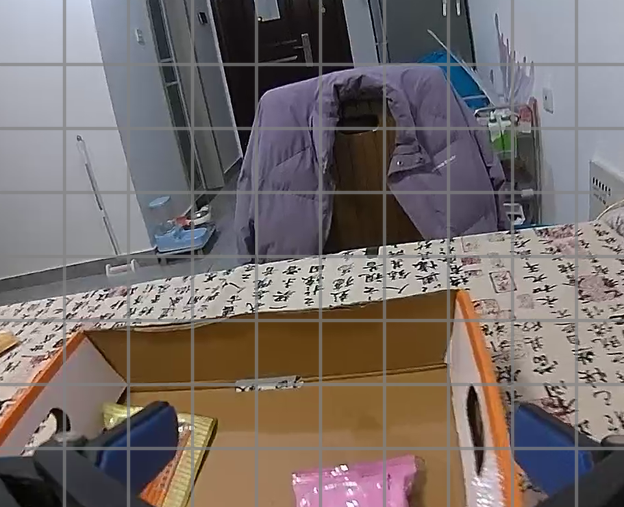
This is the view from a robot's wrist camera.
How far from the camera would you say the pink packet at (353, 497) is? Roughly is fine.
Approx. 267 mm
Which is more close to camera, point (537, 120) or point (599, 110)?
Point (599, 110)
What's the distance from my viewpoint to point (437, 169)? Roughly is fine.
Approx. 1086 mm
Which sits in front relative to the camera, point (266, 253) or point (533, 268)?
Point (533, 268)
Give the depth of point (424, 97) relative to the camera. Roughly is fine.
Approx. 1073 mm
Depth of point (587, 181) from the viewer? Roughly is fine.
Approx. 1405 mm
